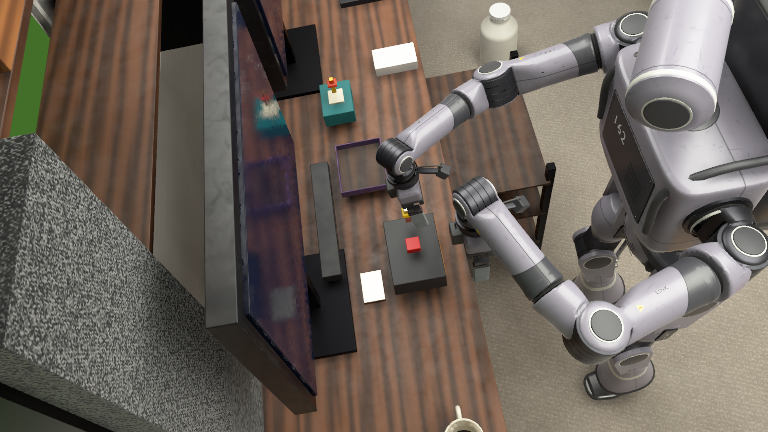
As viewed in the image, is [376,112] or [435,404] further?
[376,112]

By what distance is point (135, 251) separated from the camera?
1014mm

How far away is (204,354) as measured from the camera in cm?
123.6

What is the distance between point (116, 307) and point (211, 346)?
389 mm

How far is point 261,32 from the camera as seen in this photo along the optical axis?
1535 millimetres

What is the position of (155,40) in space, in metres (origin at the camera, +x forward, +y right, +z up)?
(1.491, -0.514, 0.395)

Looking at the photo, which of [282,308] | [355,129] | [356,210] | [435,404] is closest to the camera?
[282,308]

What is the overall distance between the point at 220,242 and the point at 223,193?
8.1cm

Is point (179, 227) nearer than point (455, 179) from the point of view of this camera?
No

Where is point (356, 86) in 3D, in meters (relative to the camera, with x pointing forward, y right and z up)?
(2.020, -0.084, 0.395)

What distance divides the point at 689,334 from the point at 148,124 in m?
1.87

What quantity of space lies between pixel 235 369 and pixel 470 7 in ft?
7.52

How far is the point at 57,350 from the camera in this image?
0.75 m

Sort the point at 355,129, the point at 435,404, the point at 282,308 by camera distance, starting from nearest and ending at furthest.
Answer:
the point at 282,308 → the point at 435,404 → the point at 355,129

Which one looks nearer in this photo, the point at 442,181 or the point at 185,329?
the point at 185,329

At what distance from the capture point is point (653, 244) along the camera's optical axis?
126.1 cm

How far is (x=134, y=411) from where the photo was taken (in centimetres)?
91.3

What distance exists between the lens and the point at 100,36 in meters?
1.52

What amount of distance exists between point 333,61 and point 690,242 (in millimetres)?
1235

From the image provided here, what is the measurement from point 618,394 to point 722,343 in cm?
44.8

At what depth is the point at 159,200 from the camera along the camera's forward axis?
2258mm

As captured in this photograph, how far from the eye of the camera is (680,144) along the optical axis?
3.723ft

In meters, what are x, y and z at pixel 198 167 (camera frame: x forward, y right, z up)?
(2.771, -0.775, 0.203)
